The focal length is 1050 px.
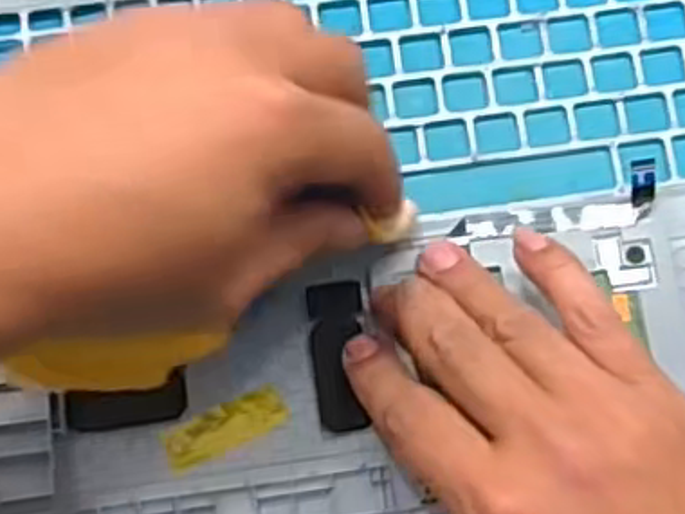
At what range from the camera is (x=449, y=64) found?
40.1 cm

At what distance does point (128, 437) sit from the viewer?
1.219 feet

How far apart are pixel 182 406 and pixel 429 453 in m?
0.103

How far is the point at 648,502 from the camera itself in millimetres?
285

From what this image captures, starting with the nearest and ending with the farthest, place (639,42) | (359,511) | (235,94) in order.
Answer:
(235,94)
(359,511)
(639,42)

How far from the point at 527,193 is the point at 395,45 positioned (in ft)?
0.250

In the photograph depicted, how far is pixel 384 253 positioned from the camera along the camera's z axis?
1.249 ft

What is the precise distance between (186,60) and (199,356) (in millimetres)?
129

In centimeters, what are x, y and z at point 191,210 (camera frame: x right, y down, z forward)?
(-3.7, -1.1, 26.4)

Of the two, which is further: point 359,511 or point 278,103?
point 359,511

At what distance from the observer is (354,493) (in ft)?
1.178

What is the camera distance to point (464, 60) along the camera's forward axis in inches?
15.77

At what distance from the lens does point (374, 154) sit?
12.24 inches

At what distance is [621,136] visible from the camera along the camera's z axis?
15.25 inches

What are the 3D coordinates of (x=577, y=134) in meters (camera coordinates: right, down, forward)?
(0.088, -0.046, 0.390)

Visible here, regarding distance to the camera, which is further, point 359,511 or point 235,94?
point 359,511

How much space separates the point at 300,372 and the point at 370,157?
0.095 meters

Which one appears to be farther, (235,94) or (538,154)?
(538,154)

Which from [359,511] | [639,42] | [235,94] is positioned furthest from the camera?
[639,42]

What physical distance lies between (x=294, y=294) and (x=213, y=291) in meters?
0.095

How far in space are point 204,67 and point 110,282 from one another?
0.059 metres

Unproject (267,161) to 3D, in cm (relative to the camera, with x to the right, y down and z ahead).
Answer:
(-1.9, -2.4, 27.2)

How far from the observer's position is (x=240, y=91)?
0.888 feet
